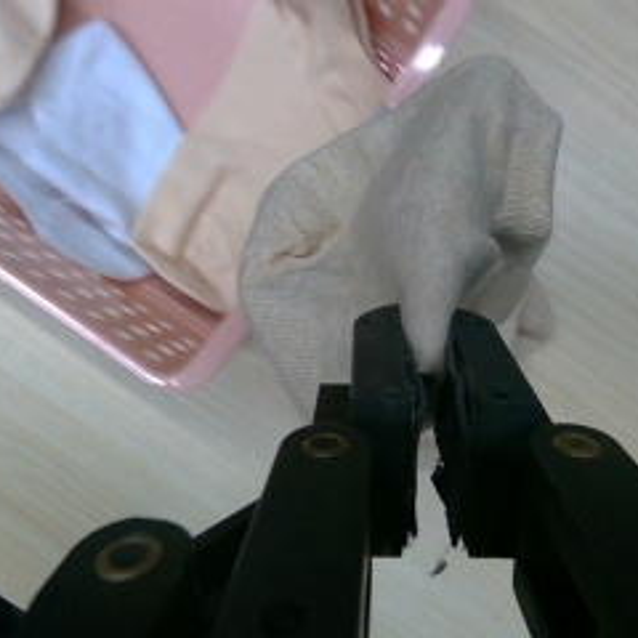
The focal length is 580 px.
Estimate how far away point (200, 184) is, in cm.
30.2
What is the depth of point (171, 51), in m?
0.307
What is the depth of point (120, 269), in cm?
30.4
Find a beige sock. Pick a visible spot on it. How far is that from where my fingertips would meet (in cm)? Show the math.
Where the fingertips would meet: pixel (414, 352), depth ≈ 11.2 cm
Beige sock: pixel (421, 213), depth ≈ 11.1 cm
Forward = object depth - fingertip depth = 11.1 - 11.2 = -0.1 cm
Right of the fingertips ≈ 0.1 cm
Down from the fingertips ≈ -2.7 cm
Straight-line distance = √(forward² + right² + down²) = √((-0.1)² + 0.1² + (-2.7)²) = 2.7 cm
